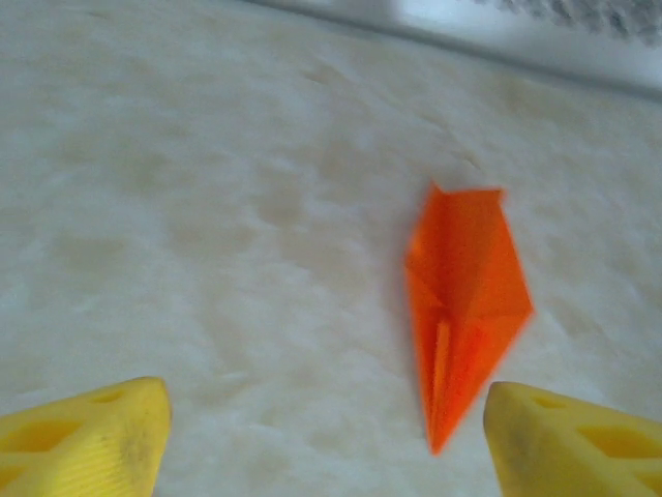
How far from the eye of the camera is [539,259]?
1.140ft

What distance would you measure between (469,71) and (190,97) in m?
0.274

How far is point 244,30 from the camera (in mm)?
392

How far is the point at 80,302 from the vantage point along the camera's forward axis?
0.953 ft

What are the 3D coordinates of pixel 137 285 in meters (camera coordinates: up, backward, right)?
(-0.025, -0.300, -0.138)

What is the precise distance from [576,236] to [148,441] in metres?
0.384

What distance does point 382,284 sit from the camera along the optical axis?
323 mm

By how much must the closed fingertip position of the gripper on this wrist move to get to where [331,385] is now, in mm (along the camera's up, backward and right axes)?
(-62, -199, 4)

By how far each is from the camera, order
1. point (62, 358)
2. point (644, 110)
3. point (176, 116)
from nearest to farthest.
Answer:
point (62, 358) < point (176, 116) < point (644, 110)

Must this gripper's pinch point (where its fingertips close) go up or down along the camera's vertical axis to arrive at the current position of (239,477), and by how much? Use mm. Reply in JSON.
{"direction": "down", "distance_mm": 115}

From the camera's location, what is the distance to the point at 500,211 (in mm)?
287

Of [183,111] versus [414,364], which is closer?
[414,364]

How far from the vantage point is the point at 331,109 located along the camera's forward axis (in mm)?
373

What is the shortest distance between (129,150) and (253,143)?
10.2 cm

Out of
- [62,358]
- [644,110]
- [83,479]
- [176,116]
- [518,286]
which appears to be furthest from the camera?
[644,110]

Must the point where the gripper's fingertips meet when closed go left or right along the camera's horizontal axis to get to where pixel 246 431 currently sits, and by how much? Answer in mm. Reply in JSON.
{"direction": "left", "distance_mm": 54}

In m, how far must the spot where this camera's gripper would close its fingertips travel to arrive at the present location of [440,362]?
0.214

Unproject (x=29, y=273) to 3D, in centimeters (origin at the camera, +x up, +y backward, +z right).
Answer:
(-1.6, -29.3, -21.4)

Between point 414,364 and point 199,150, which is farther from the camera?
point 199,150

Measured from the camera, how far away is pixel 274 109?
0.366 metres

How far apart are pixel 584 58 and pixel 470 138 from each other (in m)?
0.179

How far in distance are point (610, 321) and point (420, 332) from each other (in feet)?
0.573

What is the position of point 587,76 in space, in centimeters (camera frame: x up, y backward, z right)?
(19.0, -43.5, 28.4)

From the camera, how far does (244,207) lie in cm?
33.1

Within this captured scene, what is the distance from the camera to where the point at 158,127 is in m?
0.346

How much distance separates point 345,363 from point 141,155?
0.773 feet

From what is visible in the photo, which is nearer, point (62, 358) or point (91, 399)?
point (91, 399)
